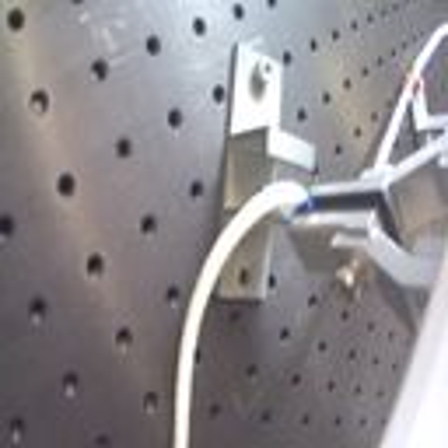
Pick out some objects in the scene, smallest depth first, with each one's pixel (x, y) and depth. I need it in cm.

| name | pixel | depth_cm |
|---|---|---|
| white cable | [215, 257] | 14.0 |
| silver metal bracket | [257, 141] | 14.6 |
| silver metal bracket | [425, 124] | 28.1 |
| white cable | [435, 40] | 29.4 |

